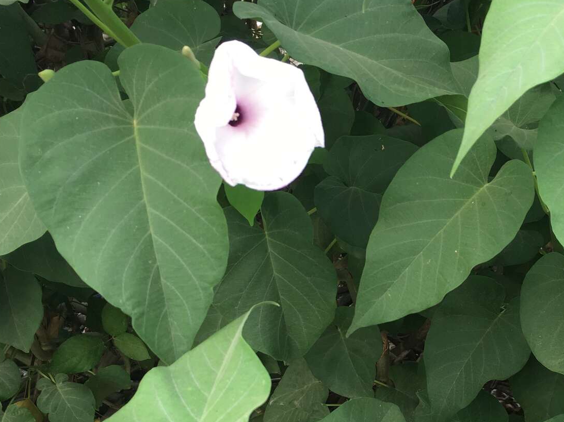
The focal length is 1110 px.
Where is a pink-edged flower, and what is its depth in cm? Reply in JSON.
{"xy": [257, 119], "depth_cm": 53.1}
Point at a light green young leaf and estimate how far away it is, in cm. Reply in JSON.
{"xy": [132, 188], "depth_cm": 57.1}
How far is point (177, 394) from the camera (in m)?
0.538
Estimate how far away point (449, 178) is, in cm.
62.1
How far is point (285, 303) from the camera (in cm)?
72.7
